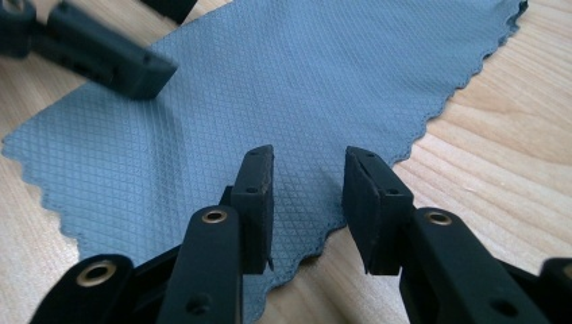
Going straight from the cloth seen at (270,81) to the point at (414,112) covers 68 millimetres.
The distance between the lens and the cloth seen at (270,81) is 142 millimetres.
Judging by eye, the point at (337,101) is 136 millimetres from the camera.
The point at (360,263) is at a depth of 100 millimetres.
Judging by eye, the point at (136,35) is 162 millimetres from the camera.
